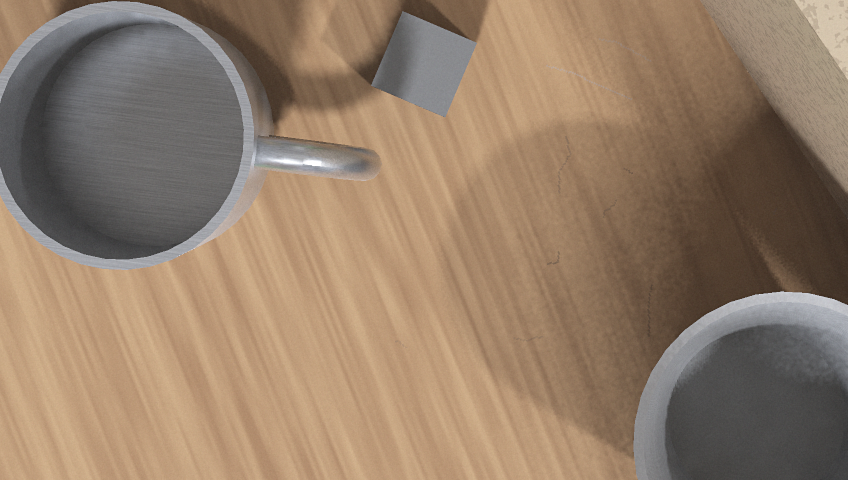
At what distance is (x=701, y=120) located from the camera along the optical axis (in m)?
1.033

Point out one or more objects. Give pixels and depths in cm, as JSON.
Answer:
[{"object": "mug", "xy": [141, 136], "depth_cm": 103.0}]

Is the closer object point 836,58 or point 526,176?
point 836,58

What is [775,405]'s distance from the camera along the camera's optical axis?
40.64 inches

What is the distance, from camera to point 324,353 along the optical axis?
1.036 meters

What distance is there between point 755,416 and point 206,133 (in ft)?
0.659

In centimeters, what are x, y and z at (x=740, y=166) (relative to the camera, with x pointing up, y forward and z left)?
(2.4, 103.4, -10.3)

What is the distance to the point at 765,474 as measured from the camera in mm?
1033

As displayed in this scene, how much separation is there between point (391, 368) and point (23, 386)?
120 mm

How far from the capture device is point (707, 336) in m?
0.993

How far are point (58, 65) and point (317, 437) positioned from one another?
0.148m

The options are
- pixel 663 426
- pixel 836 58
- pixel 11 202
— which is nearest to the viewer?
pixel 836 58

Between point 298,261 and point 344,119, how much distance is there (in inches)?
1.92

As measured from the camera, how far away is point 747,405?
103.2 centimetres

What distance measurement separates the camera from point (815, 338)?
101.2cm

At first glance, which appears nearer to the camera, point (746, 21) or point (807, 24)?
point (807, 24)

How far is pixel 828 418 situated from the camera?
1.032 metres

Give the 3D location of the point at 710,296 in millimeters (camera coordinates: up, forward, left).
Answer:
(-18, 1035, -93)
